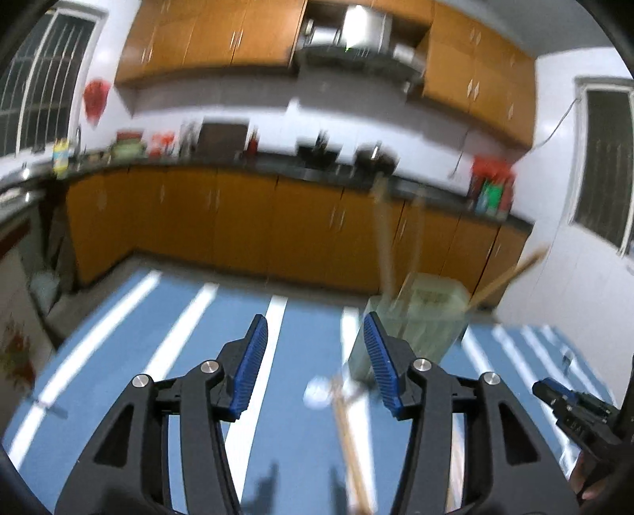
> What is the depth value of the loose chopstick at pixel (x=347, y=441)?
about 0.22 m
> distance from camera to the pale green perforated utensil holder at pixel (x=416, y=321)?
about 0.25 m
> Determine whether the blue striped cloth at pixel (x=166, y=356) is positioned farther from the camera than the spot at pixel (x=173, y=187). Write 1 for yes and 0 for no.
0
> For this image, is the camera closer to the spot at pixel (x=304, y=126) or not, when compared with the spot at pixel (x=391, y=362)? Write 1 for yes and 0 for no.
0
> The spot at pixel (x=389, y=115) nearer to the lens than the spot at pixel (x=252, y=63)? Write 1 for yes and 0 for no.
0
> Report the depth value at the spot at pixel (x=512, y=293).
about 1.54 m
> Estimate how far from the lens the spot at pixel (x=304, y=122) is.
about 1.72 m
